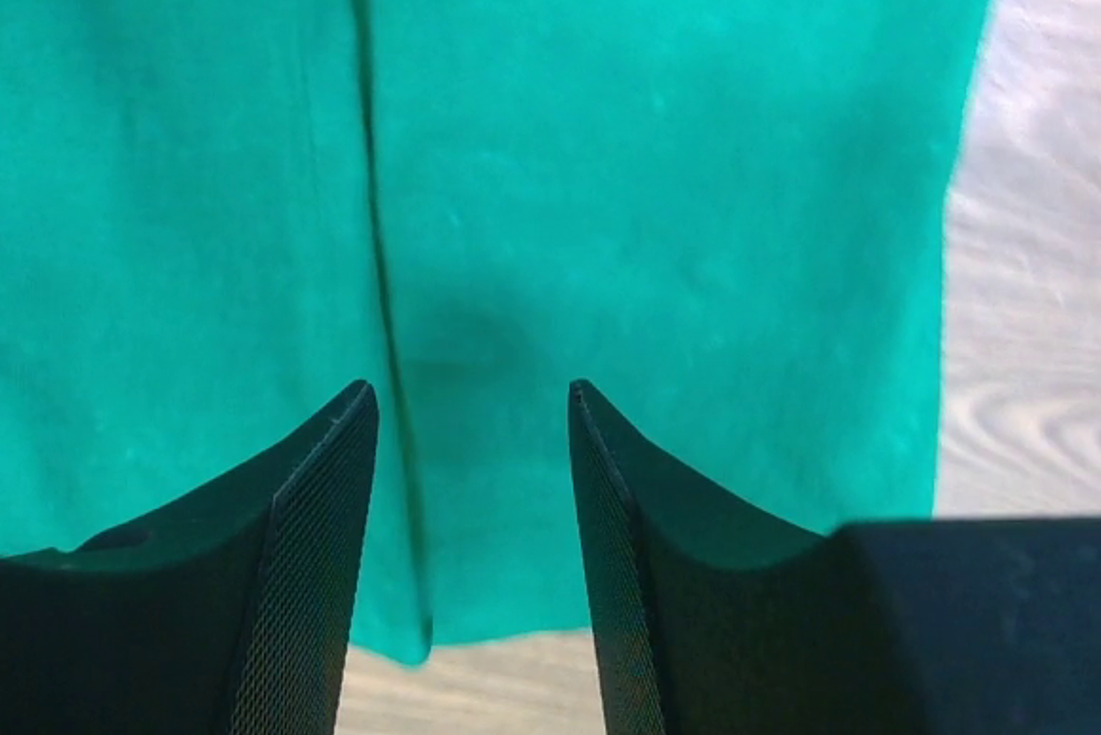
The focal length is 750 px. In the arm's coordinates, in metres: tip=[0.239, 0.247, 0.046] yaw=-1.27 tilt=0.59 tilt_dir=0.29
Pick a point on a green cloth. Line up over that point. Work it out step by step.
Green cloth: at (469, 126)
Spot straight below the gripper: (471, 351)
Offset right in the picture ~ 0.000 m
Offset up in the picture ~ 0.051 m
Picture right, in the arm's axes = (cos(yaw), sin(yaw)) = (cos(-1.27), sin(-1.27)) = (0.296, -0.955)
Picture up, in the arm's axes = (-sin(yaw), cos(yaw)) = (0.955, 0.296)
Move = offset right * picture right + offset up * picture up = 0.000 * (0.296, -0.955) + 0.051 * (0.955, 0.296) = (0.049, 0.015) m
Target = tip + move = (0.239, 0.247) + (0.049, 0.015) = (0.288, 0.262) m
Length of the move = sqrt(0.049**2 + 0.015**2) = 0.051 m
Lined up before moving (within 0.02 m)? 0.051 >= 0.02, so no
